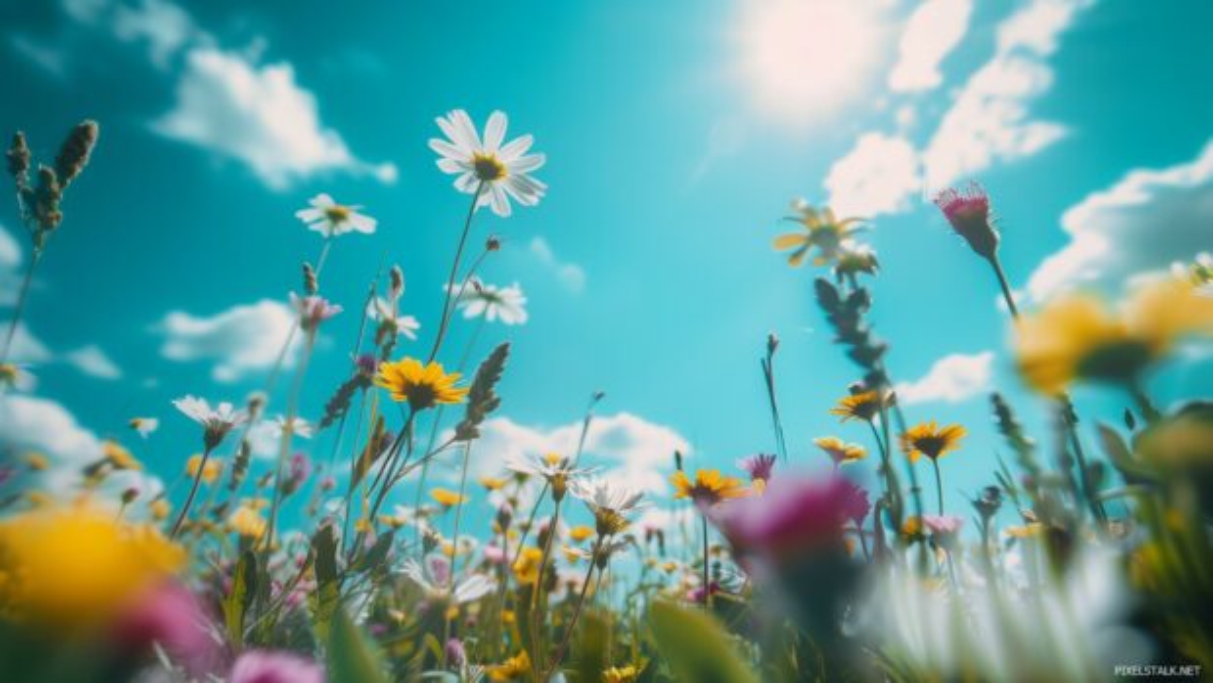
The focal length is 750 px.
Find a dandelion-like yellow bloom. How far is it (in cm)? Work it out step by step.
Position in the image: (816, 233)
Edge pixels: (775, 247), (861, 220)
Span in pixels = √((861 - 775)² + (247 - 220)²) = 90 px
Actual span ≈ 4.2 cm
Depth = focal length · actual span / span in pixels = 750 · 4.2 / 90 = 35.0 cm
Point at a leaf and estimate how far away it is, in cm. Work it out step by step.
Position in the image: (325, 582)
Edge pixels: (323, 638), (325, 525)
Span in pixels = √((325 - 323)² + (638 - 525)²) = 113 px
Actual span ≈ 5.8 cm
Depth = focal length · actual span / span in pixels = 750 · 5.8 / 113 = 38.5 cm
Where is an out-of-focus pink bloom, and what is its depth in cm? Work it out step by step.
Position in the image: (795, 515)
Edge pixels: (724, 531), (867, 500)
Span in pixels = √((867 - 724)² + (531 - 500)²) = 146 px
Actual span ≈ 3.8 cm
Depth = focal length · actual span / span in pixels = 750 · 3.8 / 146 = 19.5 cm
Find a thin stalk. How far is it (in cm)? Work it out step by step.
Position in the image: (288, 435)
Edge pixels: (267, 546), (310, 331)
Span in pixels = √((310 - 267)² + (546 - 331)²) = 219 px
Actual span ≈ 11.4 cm
Depth = focal length · actual span / span in pixels = 750 · 11.4 / 219 = 39.0 cm
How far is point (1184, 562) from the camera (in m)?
0.188
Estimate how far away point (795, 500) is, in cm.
19.4
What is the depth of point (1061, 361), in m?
0.231
